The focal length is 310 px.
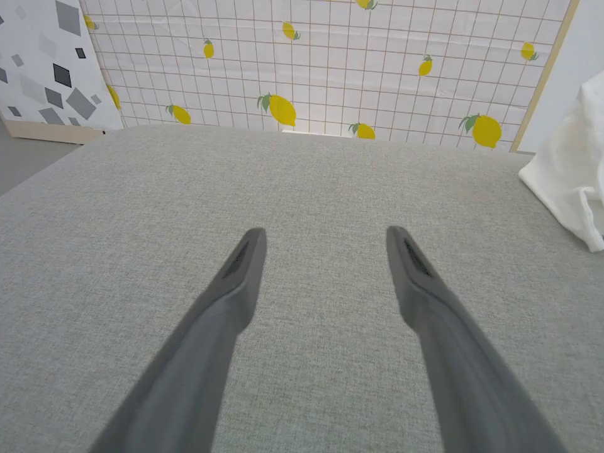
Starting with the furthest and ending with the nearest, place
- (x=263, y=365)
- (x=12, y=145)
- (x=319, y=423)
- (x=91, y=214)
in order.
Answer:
(x=12, y=145) → (x=91, y=214) → (x=263, y=365) → (x=319, y=423)

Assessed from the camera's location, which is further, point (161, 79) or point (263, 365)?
point (161, 79)

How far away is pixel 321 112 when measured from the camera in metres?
0.900

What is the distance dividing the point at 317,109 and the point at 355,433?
871mm

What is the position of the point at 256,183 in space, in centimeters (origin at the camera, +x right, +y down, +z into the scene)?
(-4.6, -4.5, 31.4)

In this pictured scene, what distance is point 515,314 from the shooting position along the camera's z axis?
0.194 meters

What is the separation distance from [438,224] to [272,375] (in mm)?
181

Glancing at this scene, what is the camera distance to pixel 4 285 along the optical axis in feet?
0.741

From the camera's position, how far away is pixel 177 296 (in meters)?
0.212

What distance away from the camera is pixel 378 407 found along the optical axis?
0.161 meters

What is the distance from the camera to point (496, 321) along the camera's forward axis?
19.1cm

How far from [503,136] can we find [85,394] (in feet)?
3.329

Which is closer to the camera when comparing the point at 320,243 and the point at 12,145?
the point at 320,243

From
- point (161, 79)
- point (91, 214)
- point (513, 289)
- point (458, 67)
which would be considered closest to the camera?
point (513, 289)

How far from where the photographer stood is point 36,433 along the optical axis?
15.6 cm

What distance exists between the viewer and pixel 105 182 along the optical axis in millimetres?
325

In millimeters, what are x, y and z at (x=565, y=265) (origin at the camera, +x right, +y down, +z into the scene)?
(203, 30, 224)

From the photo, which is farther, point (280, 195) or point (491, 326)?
point (280, 195)

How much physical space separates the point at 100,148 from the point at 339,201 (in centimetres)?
32.8

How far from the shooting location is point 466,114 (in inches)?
32.08

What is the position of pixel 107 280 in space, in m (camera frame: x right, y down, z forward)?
(-0.139, 0.039, 0.224)

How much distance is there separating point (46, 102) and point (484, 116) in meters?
1.432

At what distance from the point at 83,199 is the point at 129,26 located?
81.6 centimetres
